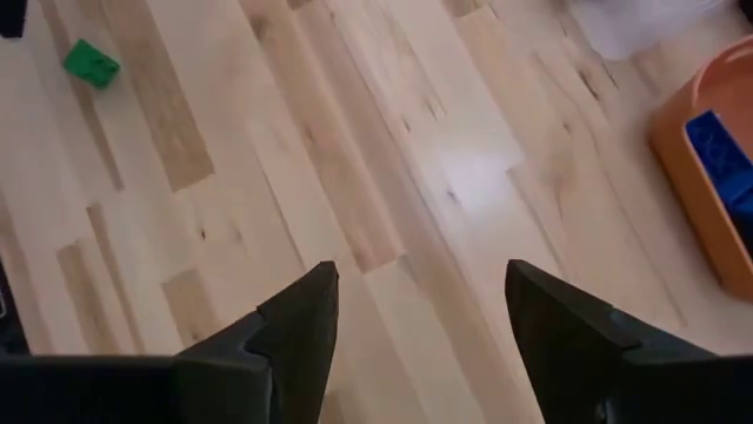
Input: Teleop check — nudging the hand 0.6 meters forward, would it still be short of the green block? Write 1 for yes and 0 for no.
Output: 0
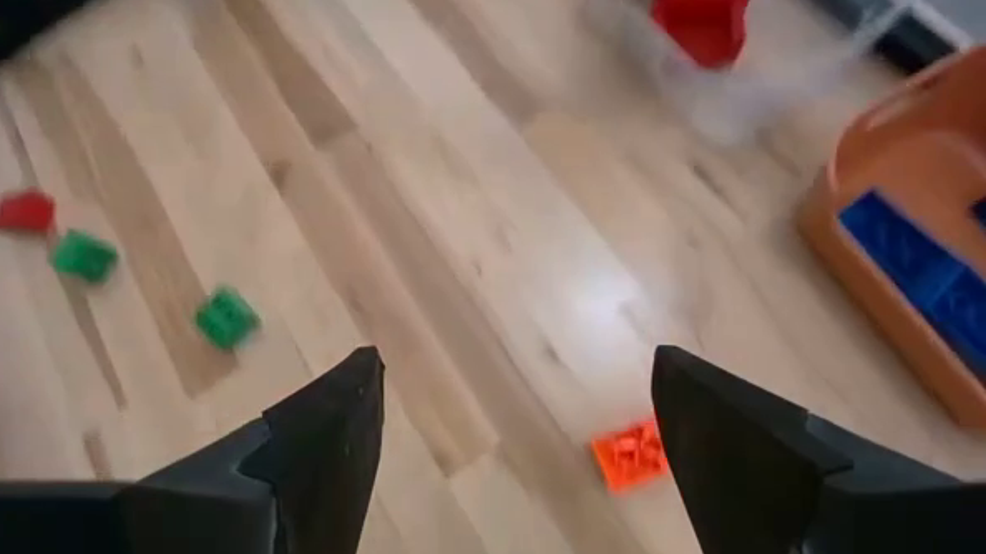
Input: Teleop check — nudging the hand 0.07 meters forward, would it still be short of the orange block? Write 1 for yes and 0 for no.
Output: 1
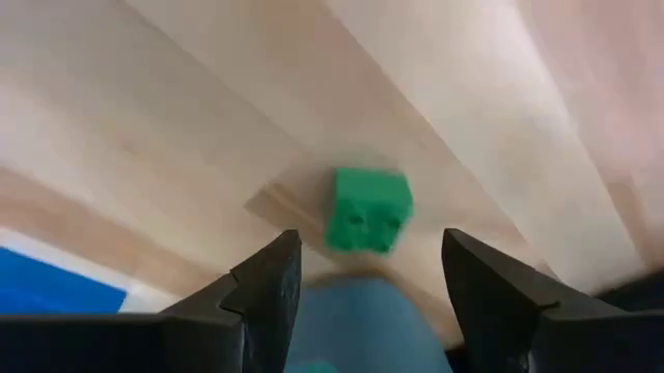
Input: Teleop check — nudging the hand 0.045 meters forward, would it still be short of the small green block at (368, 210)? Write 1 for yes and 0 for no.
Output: 0
